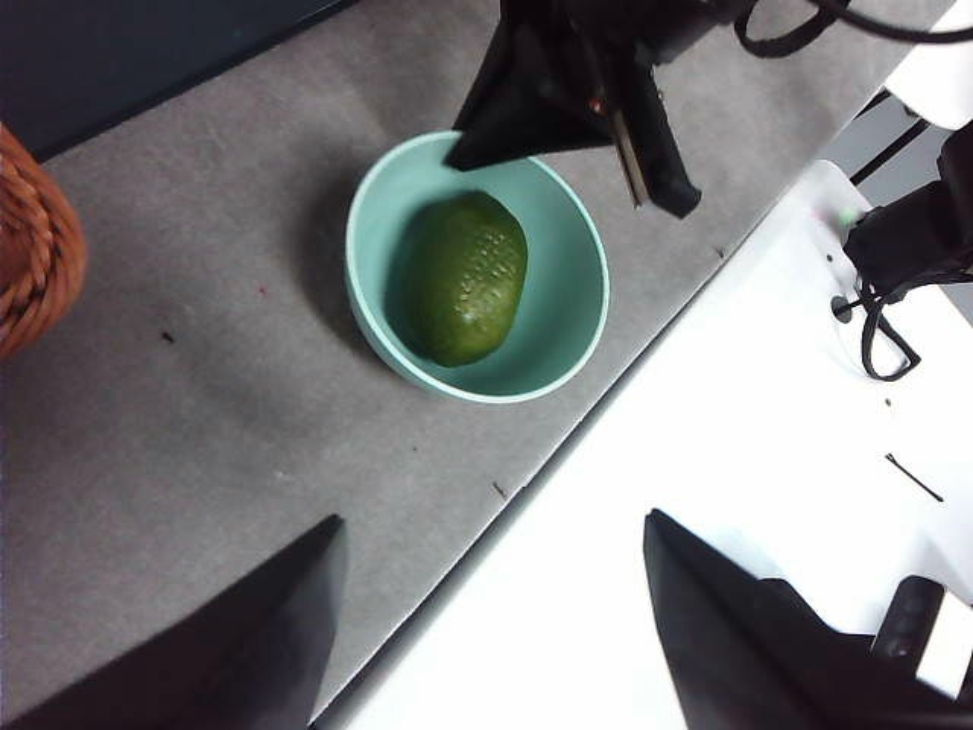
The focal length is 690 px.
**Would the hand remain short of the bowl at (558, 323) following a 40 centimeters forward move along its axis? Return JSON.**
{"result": false}

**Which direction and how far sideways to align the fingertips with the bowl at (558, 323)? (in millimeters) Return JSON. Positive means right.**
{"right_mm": 28}

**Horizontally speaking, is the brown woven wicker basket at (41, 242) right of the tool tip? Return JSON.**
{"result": false}

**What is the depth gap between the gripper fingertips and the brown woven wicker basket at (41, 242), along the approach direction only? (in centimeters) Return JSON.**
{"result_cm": 11}

